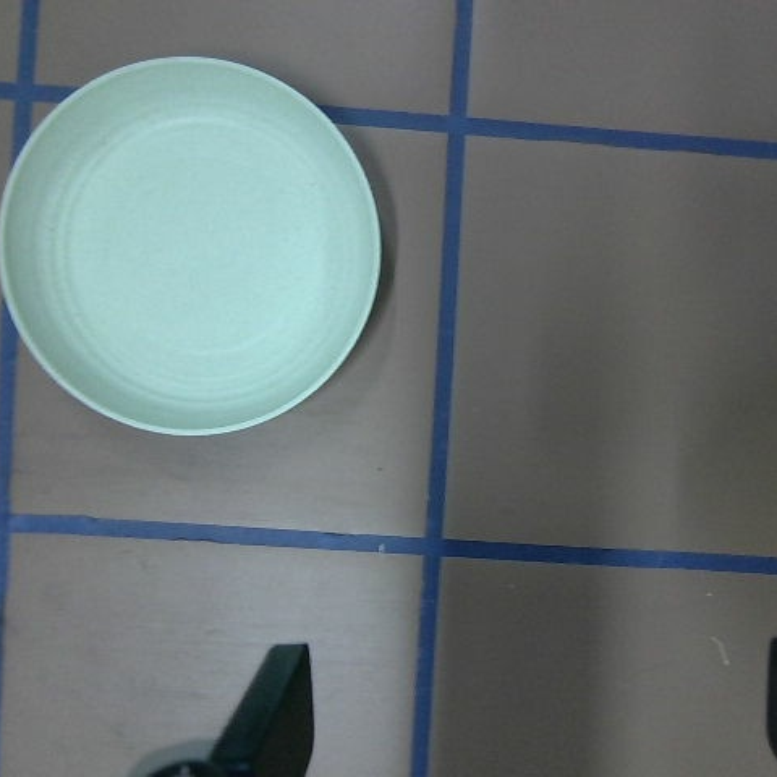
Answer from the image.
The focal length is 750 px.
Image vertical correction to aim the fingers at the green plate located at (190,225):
up
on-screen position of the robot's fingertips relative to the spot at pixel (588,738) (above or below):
above
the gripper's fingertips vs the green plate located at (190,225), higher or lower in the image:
lower
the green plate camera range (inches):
16.4
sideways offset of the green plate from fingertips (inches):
6.8 left
